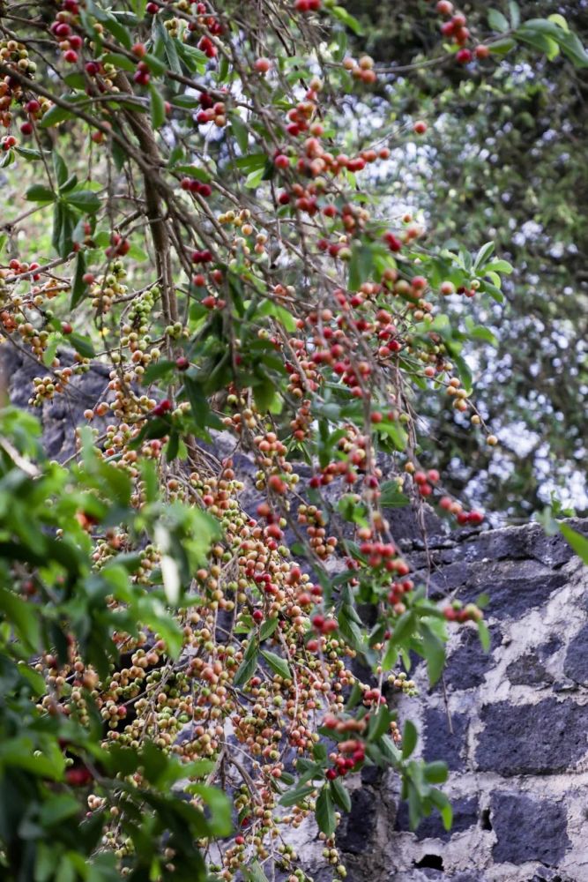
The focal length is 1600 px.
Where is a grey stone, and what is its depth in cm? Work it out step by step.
Location: (512, 586)
Endpoints: (458, 593), (565, 581)
Span in the image = √((565 - 458)² + (593 - 581)²) = 108 px
Real span ≈ 21.0 cm
Depth = focal length · real span / span in the image = 1600 · 21.0 / 108 = 311.1 cm
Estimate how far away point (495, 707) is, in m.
3.06
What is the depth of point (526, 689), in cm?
303.2
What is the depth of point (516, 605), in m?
3.12
